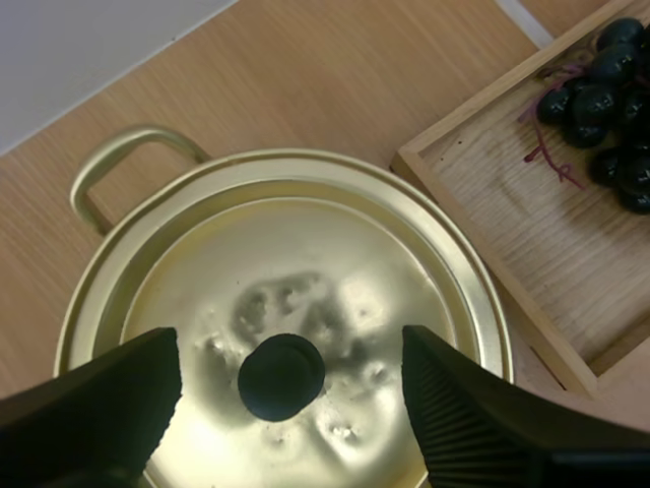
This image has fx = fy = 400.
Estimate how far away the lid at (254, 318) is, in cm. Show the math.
Real size: about 16.7 cm
Opposite edges: (66, 318), (503, 318)
Apparent size = 503 - 66 = 437 px
Distance from the camera = focal length * real size / apparent size = 400 * 16.7 / 437 = 15.3 cm
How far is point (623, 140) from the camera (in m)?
0.214
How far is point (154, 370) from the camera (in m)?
0.101
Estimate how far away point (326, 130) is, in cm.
24.2
